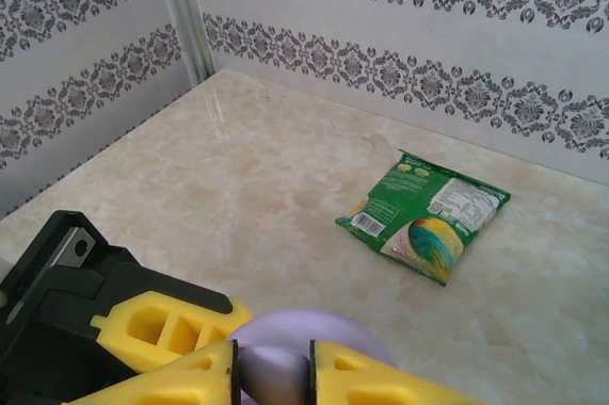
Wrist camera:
As the camera sees it, on which side, left or right, is the small lilac earbud at 271,400 free to be touched without a sideways swipe also catching the glossy green snack packet at 425,215?
1: left
2: right
-> 1
If a hook dragged the glossy green snack packet at 425,215 horizontally until it lined up with the picture's centre, would it move right or left?
1: right
2: left
-> 2
If the image is revealed gradually from the bottom up, which of the small lilac earbud at 271,400 or the glossy green snack packet at 425,215 appears first?
1: the glossy green snack packet
2: the small lilac earbud
-> 2
With a depth crop keeping only points farther than some threshold, which of the glossy green snack packet at 425,215 or the small lilac earbud at 271,400 could be kept while the other is removed?
1: the small lilac earbud
2: the glossy green snack packet
-> 2
